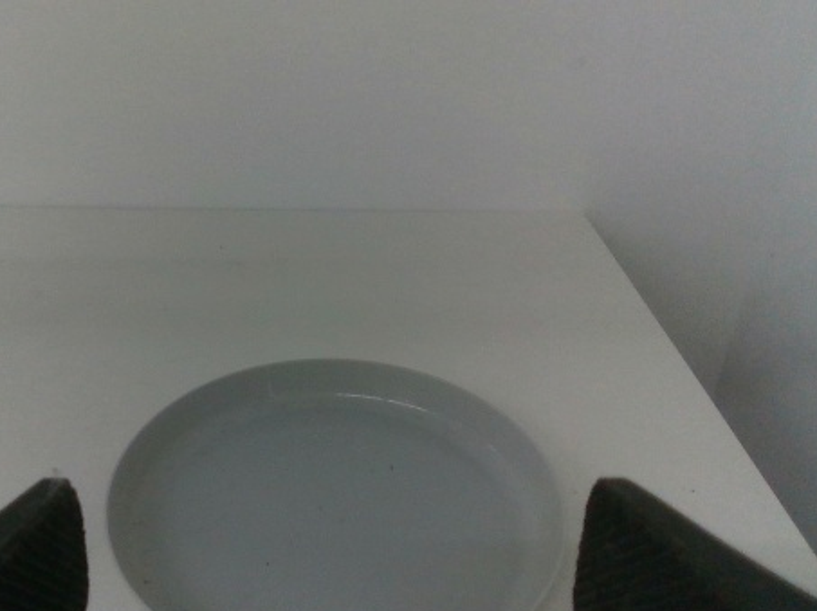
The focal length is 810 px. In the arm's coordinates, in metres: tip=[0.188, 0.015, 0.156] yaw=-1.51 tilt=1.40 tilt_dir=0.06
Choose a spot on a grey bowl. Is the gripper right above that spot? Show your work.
Grey bowl: at (332, 501)
Spot straight below the gripper: below the picture
Offset right in the picture ≈ 0.017 m
Offset up in the picture ≈ 0.181 m
Picture right, in the arm's axes = (cos(yaw), sin(yaw)) = (cos(-1.51), sin(-1.51)) = (0.061, -0.998)
Picture up, in the arm's axes = (-sin(yaw), cos(yaw)) = (0.998, 0.061)
Move = offset right · picture right + offset up · picture up = 0.017 · (0.061, -0.998) + 0.181 · (0.998, 0.061) = (0.182, -0.006) m
Goal = tip + move = (0.188, 0.015) + (0.182, -0.006) = (0.370, 0.009) m
Distance to move = √(0.182² + (-0.006)²) = 0.182 m
Lined up (within 0.02 m)? 0.182 ≥ 0.02, so no
